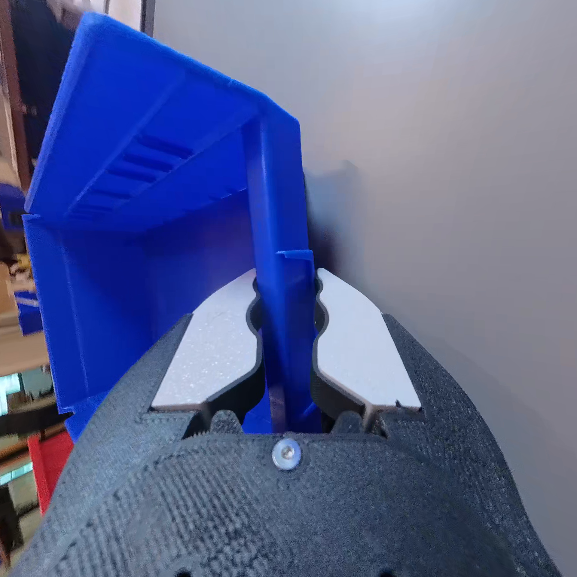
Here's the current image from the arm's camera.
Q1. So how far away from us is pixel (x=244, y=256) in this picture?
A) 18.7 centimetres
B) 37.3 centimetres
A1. A) 18.7 centimetres

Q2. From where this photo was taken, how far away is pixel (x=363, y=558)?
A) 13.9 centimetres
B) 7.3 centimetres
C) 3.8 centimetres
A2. C) 3.8 centimetres

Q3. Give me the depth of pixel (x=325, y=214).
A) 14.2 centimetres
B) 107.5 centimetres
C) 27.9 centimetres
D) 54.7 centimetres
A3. A) 14.2 centimetres

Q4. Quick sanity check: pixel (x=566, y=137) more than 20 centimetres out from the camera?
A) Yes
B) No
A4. B) No

